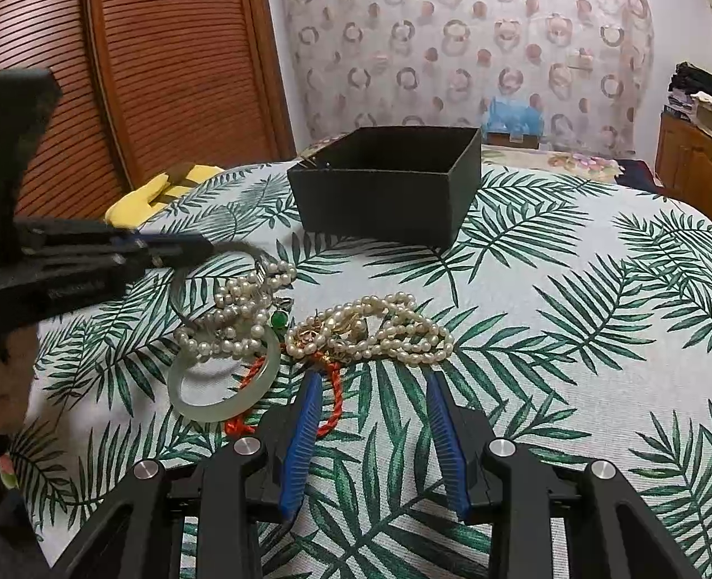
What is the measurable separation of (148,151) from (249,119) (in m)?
0.506

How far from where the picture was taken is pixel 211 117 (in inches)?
40.91

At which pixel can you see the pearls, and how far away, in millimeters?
(393, 330), 176 millimeters

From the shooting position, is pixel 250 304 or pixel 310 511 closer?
pixel 310 511

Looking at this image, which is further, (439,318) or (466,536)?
(439,318)

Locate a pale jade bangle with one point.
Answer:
(226,386)

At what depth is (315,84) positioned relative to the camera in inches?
80.95

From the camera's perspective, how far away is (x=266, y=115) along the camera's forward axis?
1.313m

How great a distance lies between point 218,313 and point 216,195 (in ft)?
0.952

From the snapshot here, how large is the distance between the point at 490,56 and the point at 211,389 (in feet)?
7.097

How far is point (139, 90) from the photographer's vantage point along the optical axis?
29.15 inches

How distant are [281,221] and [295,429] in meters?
0.256

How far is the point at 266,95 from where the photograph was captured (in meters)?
1.283

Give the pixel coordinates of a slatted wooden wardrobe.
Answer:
(114, 59)

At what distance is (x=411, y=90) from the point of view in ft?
6.162

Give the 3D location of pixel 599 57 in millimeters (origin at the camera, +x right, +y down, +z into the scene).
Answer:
(1342, -1330, 1234)

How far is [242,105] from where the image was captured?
116.7cm

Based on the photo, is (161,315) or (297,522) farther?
(161,315)

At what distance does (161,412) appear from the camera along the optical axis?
163 mm

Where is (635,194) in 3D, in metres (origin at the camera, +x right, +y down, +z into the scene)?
(0.286, -0.101, 0.259)
